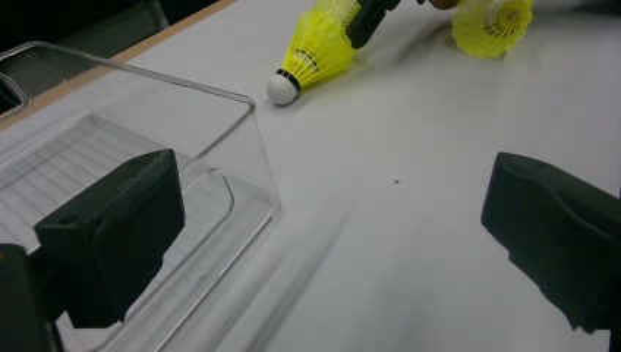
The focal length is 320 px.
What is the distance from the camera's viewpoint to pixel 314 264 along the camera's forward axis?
171 mm

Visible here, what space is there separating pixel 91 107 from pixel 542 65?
417 mm

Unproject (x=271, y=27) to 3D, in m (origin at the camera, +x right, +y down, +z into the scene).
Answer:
(-0.051, -0.205, 0.437)

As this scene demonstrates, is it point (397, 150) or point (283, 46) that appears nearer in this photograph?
point (397, 150)

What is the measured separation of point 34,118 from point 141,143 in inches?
6.45

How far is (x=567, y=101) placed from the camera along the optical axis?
0.239m

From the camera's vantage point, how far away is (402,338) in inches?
5.45

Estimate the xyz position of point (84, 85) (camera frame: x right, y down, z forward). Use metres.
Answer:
(-0.192, -0.077, 0.269)

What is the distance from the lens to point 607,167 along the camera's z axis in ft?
0.621

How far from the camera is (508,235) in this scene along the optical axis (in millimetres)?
79

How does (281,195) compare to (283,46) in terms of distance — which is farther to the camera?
(283,46)

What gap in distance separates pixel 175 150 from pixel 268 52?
0.188 metres

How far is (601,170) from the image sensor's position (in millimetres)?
189

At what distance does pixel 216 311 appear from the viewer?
0.521 feet

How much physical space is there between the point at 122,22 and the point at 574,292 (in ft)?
6.499

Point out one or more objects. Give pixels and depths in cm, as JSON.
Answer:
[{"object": "held shuttlecock", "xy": [312, 50], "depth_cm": 27.0}]

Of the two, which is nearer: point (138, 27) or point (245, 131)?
point (245, 131)

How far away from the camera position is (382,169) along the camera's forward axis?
214 mm
